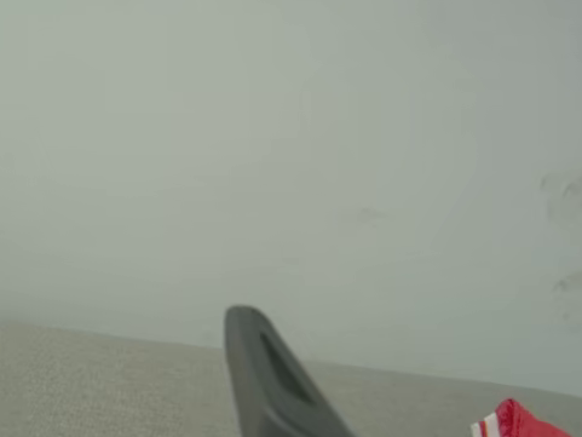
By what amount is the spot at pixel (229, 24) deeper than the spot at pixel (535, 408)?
9.8 centimetres.
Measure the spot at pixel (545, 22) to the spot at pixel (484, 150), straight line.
11.3 centimetres.
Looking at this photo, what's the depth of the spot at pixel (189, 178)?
60.7 centimetres.
